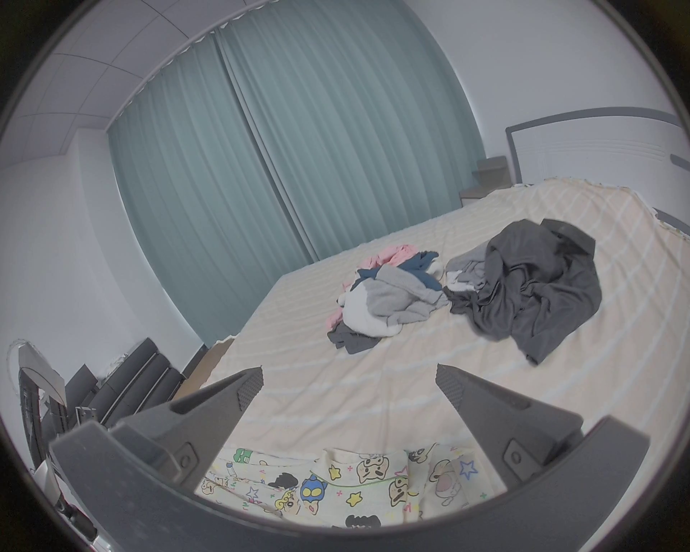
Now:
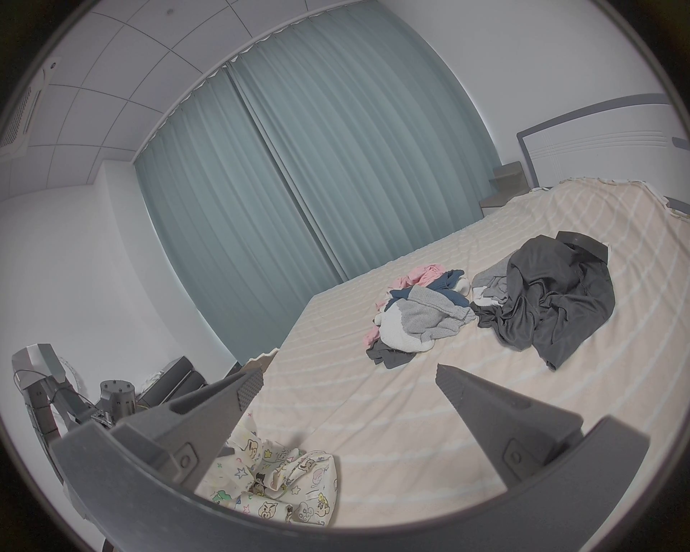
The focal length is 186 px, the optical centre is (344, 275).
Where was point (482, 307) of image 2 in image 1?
[456, 292]
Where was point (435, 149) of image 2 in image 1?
[420, 134]
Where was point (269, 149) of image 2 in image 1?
[246, 118]
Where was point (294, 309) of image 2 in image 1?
[263, 289]
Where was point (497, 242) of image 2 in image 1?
[474, 230]
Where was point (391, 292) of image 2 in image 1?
[359, 271]
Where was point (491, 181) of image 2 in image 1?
[473, 173]
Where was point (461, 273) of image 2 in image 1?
[436, 255]
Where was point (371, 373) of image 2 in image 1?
[332, 359]
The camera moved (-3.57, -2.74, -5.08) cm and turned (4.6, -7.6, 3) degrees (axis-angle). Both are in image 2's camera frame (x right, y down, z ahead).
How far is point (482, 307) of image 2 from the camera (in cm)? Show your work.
In image 1: (456, 292)
Lens distortion: too large to triangulate
Depth by eye ≈ 43.6 cm
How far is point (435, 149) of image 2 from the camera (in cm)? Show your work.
In image 1: (420, 134)
Lens distortion: too large to triangulate
Depth by eye ≈ 121.3 cm
